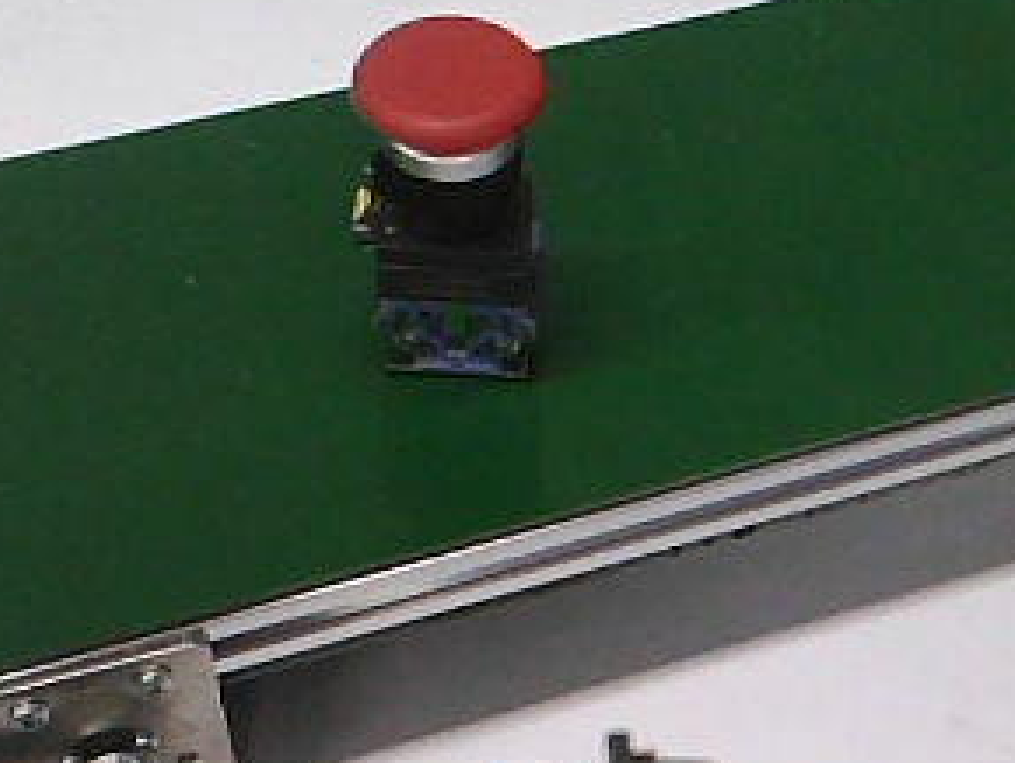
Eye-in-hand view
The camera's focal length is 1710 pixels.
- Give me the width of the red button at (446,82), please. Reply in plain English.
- Around 1.4 inches, I'd say.
